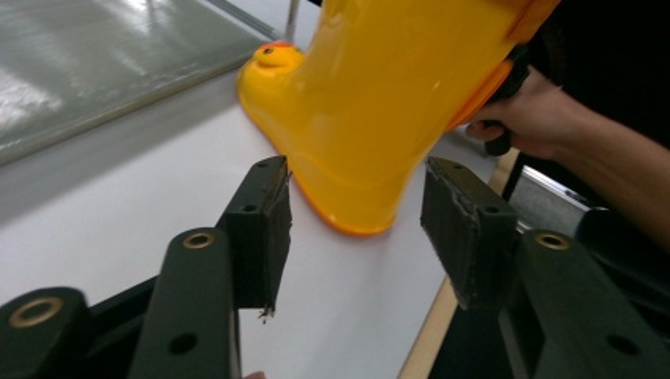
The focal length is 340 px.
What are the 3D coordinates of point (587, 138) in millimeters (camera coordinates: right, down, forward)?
(214, -44, 289)

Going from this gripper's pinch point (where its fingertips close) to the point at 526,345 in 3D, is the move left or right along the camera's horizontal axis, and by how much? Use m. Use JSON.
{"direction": "right", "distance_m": 0.034}

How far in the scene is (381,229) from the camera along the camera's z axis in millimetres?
247

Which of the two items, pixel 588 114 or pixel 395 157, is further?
pixel 588 114

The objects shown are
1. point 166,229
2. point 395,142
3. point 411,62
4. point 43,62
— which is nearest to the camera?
point 411,62

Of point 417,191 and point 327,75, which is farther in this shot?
point 417,191

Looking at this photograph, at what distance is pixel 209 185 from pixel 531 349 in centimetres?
22.8

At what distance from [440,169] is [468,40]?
0.079 metres

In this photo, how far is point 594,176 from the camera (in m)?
0.309

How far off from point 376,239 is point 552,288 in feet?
0.649

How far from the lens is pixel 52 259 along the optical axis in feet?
0.627

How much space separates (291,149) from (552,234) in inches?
8.18

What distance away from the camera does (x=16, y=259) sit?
0.187 m

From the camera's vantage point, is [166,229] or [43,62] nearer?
[166,229]

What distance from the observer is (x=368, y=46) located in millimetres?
173

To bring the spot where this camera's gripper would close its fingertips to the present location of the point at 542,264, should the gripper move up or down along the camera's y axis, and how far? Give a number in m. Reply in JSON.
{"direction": "down", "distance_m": 0.019}

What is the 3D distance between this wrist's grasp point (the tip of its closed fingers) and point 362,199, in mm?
119

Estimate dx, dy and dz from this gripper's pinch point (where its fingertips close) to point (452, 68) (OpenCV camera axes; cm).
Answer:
(5.0, -5.2, 5.1)

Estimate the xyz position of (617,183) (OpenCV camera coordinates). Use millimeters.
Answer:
(250, -5, 302)

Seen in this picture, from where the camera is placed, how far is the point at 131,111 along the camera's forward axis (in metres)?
0.277

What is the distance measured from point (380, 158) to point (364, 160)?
1.0 centimetres

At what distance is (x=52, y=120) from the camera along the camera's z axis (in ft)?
0.817

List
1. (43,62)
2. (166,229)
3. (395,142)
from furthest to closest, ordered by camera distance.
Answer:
(43,62), (166,229), (395,142)

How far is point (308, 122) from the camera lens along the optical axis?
0.232m

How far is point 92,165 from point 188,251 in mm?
219

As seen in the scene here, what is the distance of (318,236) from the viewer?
0.809 ft

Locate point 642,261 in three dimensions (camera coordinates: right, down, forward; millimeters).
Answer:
(285, 66, 316)
